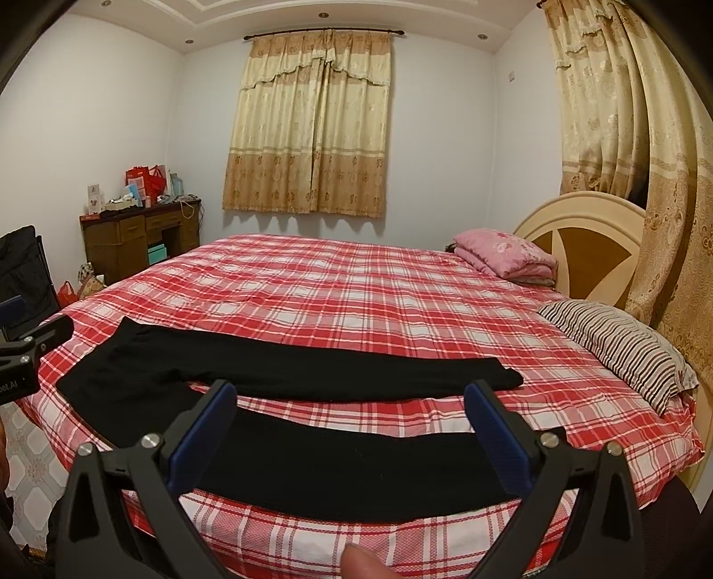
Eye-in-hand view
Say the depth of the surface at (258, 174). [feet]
About 7.4 feet.
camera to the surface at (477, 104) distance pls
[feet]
About 5.9 feet.
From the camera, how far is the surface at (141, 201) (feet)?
About 5.8 feet.
